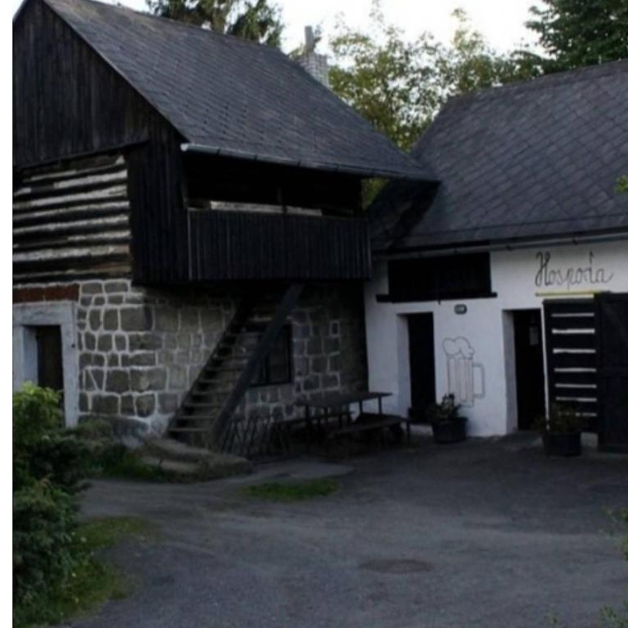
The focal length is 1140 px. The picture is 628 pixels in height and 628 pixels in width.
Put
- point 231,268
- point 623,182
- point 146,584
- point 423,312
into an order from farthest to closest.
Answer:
point 423,312, point 231,268, point 146,584, point 623,182

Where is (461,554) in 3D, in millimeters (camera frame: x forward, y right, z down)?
(9782, 1266, 2067)

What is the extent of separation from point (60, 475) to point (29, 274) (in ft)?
31.0

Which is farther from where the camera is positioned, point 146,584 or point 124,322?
point 124,322

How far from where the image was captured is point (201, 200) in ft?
52.2

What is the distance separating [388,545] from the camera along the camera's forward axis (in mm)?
10321

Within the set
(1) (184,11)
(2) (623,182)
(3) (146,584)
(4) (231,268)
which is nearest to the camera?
(2) (623,182)

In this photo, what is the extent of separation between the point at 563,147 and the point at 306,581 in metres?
11.5

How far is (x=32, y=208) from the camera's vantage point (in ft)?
57.6

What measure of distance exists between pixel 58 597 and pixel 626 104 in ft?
45.0

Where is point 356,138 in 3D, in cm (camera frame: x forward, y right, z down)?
(1864, 70, -288)

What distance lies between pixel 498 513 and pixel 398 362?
720 cm

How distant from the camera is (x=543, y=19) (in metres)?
30.2

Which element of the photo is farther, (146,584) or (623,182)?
(146,584)

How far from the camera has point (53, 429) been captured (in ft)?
28.0

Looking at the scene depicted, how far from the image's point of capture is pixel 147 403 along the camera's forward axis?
15.9m

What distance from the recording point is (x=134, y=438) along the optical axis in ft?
52.5

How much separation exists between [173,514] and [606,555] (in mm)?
4541

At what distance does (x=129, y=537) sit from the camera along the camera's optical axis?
1000cm

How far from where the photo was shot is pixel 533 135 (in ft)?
63.4

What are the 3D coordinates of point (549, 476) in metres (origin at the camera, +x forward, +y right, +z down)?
(14.30, 2.96, 2.05)

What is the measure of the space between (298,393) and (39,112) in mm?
5944

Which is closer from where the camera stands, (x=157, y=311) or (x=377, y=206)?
(x=157, y=311)
